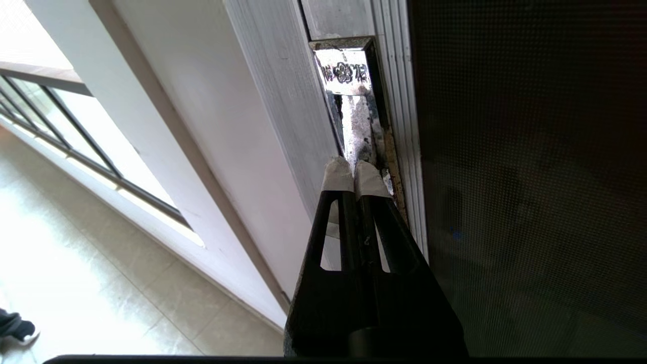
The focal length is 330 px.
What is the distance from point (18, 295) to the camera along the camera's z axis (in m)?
2.336

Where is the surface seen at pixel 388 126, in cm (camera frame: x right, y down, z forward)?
(2.5, -2.2, 12.8)

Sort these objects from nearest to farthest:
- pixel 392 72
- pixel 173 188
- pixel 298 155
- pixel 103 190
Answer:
pixel 392 72
pixel 298 155
pixel 173 188
pixel 103 190

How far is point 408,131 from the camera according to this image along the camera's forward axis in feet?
0.418

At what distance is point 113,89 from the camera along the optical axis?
0.840m

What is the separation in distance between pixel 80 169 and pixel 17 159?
8.952 ft

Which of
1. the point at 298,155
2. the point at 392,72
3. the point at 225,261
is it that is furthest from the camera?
the point at 225,261

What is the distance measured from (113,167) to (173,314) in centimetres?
95.9

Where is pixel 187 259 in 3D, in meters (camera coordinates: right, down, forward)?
(-0.848, 0.480, 2.025)

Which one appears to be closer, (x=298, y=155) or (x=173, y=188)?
(x=298, y=155)

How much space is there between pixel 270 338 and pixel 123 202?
1404 mm

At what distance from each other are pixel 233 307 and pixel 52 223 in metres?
2.310

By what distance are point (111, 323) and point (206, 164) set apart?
1698 mm

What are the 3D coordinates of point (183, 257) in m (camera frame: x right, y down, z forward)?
(-0.884, 0.472, 2.059)

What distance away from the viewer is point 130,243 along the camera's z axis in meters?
2.444

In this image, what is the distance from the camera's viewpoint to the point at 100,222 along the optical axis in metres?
2.756

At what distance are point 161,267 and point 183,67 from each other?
6.341ft

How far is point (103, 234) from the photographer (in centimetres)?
262.2

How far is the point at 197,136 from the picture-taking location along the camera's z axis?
2.547 feet

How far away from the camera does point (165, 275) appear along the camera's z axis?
6.889ft

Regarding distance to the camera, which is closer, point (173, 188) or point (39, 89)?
point (173, 188)

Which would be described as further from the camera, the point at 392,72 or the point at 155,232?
the point at 155,232

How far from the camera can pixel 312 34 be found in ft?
0.381
